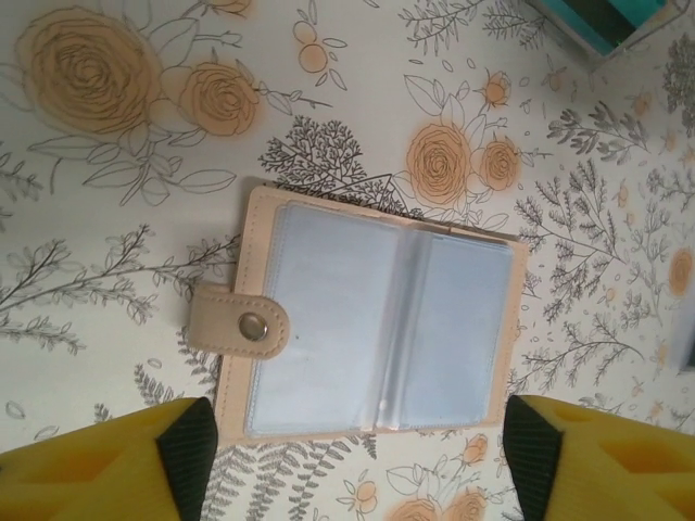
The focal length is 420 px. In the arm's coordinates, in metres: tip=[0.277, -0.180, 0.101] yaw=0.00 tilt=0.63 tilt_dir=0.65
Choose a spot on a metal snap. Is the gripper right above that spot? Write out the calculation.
Metal snap: pixel (252, 325)
Where the gripper would land: (278, 354)
Offset right in the image ~ -0.007 m
Offset up in the image ~ 0.010 m
Image right, in the arm's axes = (cos(yaw), sin(yaw)) = (cos(0.00), sin(0.00)) = (1.000, 0.000)
Image up, in the arm's axes = (-sin(yaw), cos(yaw)) = (0.000, 1.000)
Move = offset right * image right + offset up * image up = -0.007 * (1.000, 0.000) + 0.010 * (0.000, 1.000) = (-0.007, 0.010) m
Goal = tip + move = (0.277, -0.180) + (-0.007, 0.010) = (0.270, -0.170) m
Length of the move = sqrt((-0.007)**2 + 0.010**2) = 0.012 m
Lined up (within 0.02 m)? 0.012 < 0.02, so yes
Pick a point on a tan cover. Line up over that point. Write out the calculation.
Tan cover: pixel (266, 200)
Where the gripper would land: (278, 354)
Offset right in the image ~ 0.006 m (measured parallel to the ground, though from here the point appears left of the landing spot)
Offset up in the image ~ 0.052 m
Image right, in the arm's axes = (cos(yaw), sin(yaw)) = (cos(0.00), sin(0.00)) = (1.000, 0.000)
Image up, in the arm's axes = (-sin(yaw), cos(yaw)) = (0.000, 1.000)
Move = offset right * image right + offset up * image up = 0.006 * (1.000, 0.000) + 0.052 * (0.000, 1.000) = (0.006, 0.052) m
Goal = tip + move = (0.277, -0.180) + (0.006, 0.052) = (0.283, -0.128) m
Length of the move = sqrt(0.006**2 + 0.052**2) = 0.052 m
Lined up already (within 0.02 m)? 0.052 >= 0.02, so no
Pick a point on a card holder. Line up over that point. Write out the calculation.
Card holder: pixel (389, 309)
Where the gripper would land: (278, 354)
Offset right in the image ~ 0.063 m
Offset up in the image ~ 0.003 m
Image right, in the arm's axes = (cos(yaw), sin(yaw)) = (cos(0.00), sin(0.00)) = (1.000, 0.000)
Image up, in the arm's axes = (-sin(yaw), cos(yaw)) = (0.000, 1.000)
Move = offset right * image right + offset up * image up = 0.063 * (1.000, 0.000) + 0.003 * (0.000, 1.000) = (0.063, 0.003) m
Goal = tip + move = (0.277, -0.180) + (0.063, 0.003) = (0.340, -0.177) m
Length of the move = sqrt(0.063**2 + 0.003**2) = 0.063 m
Lined up already (within 0.02 m)? 0.063 >= 0.02, so no
